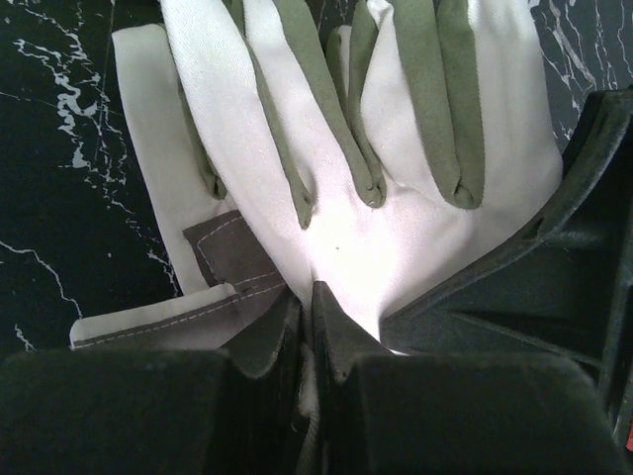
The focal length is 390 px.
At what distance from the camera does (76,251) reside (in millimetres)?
170

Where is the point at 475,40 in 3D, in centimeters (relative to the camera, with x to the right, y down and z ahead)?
(5.5, -6.6, 12.6)

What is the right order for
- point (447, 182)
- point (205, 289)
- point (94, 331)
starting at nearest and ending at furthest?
point (447, 182), point (94, 331), point (205, 289)

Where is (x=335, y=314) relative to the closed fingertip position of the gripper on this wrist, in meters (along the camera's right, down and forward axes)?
(0.008, 0.001, -0.043)

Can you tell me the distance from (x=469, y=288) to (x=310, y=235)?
0.060 metres

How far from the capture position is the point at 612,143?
0.314ft

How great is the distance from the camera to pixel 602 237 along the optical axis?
105 mm

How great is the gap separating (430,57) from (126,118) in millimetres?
129

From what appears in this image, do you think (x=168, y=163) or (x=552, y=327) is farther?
(x=168, y=163)

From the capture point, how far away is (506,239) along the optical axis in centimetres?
12.7

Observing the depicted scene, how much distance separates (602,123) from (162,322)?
17.7 cm

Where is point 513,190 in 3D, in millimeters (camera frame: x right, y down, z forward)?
(69, -17, 129)

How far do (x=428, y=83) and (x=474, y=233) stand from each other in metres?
0.056

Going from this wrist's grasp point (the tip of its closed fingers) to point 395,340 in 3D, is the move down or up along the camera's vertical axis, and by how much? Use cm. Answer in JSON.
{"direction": "down", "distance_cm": 2.3}

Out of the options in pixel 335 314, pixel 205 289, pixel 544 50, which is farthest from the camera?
pixel 544 50

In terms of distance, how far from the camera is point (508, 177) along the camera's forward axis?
0.129 metres

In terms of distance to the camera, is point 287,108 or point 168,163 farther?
point 168,163

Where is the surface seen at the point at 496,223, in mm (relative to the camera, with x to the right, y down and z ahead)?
(66, -6, 136)

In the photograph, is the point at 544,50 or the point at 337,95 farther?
the point at 544,50

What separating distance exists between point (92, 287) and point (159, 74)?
100 mm

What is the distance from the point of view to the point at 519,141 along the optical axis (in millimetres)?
126

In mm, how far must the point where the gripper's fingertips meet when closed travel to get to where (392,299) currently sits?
36

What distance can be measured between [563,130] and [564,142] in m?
0.010

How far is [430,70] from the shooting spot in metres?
0.130

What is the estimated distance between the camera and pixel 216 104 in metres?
0.131

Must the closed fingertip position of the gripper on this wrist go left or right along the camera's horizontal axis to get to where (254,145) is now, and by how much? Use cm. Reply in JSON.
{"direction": "left", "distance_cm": 1.8}

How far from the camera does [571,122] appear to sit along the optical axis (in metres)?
0.303
